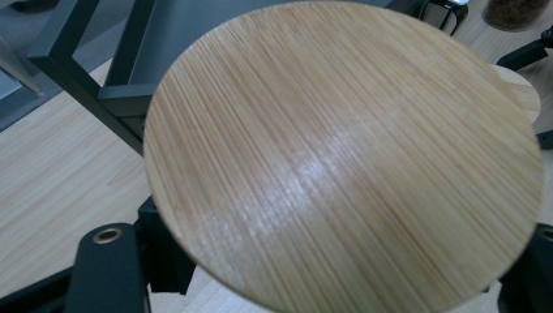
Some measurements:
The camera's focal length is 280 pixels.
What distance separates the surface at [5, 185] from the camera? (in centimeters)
31.7 cm
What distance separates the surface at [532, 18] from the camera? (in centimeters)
34.0 cm
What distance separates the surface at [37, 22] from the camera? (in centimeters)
145.5 cm
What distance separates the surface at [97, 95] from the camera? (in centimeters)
18.5 cm
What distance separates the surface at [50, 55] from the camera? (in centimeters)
15.1 cm
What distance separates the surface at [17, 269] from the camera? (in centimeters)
26.6 cm
